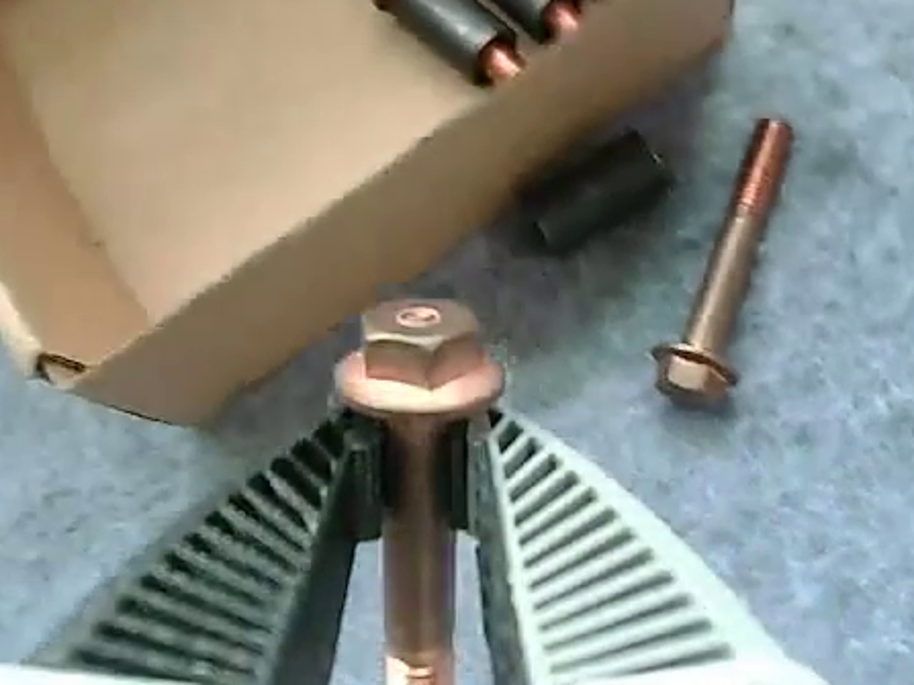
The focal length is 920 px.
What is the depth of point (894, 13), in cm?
23.4
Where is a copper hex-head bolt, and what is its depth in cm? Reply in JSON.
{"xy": [698, 375], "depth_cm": 20.7}
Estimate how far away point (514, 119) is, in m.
0.205
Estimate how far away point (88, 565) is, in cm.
23.5
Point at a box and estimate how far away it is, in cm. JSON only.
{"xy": [176, 140], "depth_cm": 26.3}
